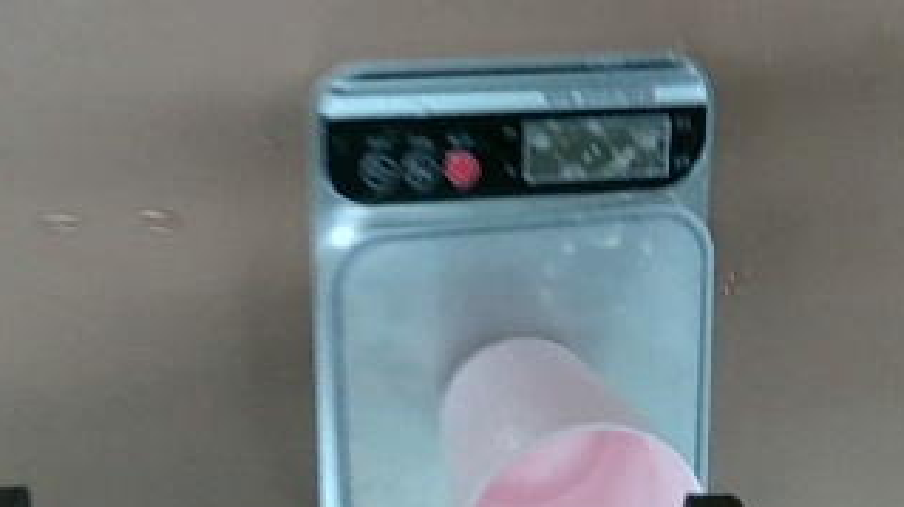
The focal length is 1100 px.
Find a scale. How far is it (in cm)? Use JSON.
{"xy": [525, 196], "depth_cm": 39.7}
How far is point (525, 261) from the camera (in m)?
0.39
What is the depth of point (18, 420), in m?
0.41
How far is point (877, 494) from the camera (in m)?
0.48
